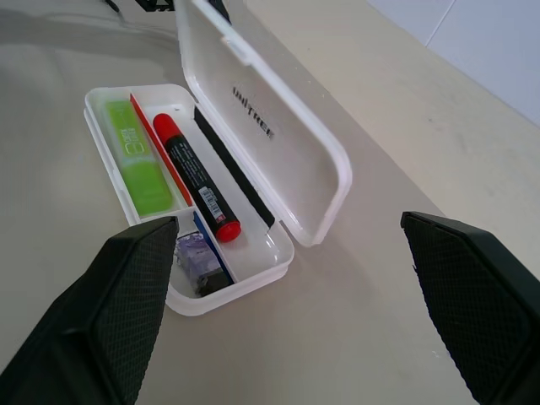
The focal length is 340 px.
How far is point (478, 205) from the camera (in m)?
0.375
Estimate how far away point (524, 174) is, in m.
0.455
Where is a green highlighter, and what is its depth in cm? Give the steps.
Location: (141, 173)
Endpoints: (117, 164), (151, 149)
Apparent size = sqrt((151 - 117)^2 + (164 - 149)^2) = 37 px
Physical size: about 2.7 cm
Distance = focal length * physical size / apparent size = 340 * 2.7 / 37 = 24.8 cm
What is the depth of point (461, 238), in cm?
7.5
